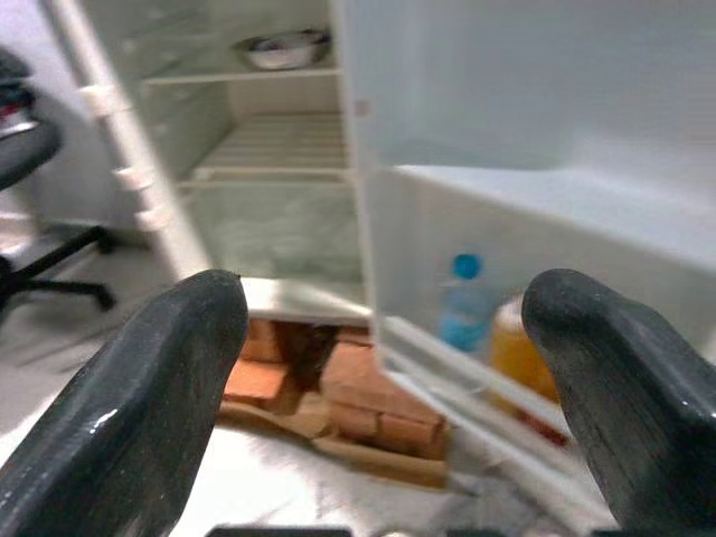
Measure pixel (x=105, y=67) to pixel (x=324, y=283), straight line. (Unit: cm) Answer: 49.5 centimetres.
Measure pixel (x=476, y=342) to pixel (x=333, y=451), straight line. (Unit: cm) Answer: 43.4 centimetres.
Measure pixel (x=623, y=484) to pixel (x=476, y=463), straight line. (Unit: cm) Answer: 84.3 centimetres.
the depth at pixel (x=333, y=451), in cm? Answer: 84.5 centimetres.
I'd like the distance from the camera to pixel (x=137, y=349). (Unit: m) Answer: 0.065 metres.
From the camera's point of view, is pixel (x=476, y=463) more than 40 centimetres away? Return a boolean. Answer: True
